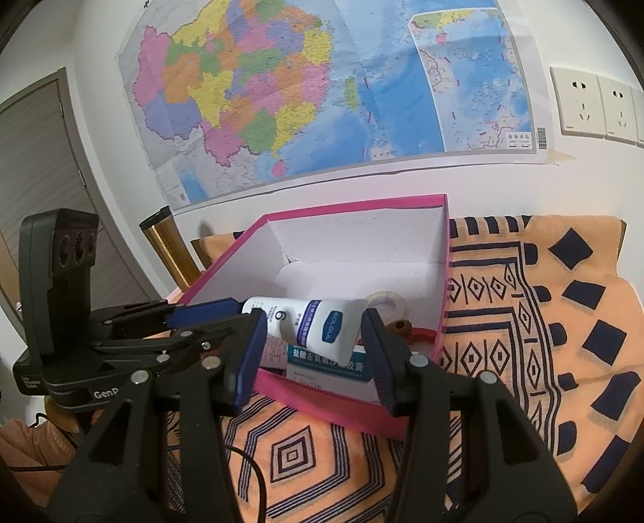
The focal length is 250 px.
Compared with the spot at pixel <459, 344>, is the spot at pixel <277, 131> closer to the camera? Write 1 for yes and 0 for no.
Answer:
0
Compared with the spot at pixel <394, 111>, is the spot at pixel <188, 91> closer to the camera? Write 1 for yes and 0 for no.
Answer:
0
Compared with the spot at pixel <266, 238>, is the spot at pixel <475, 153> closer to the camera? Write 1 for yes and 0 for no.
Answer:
1
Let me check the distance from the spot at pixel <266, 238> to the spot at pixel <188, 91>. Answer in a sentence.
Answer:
That's roughly 372 mm.
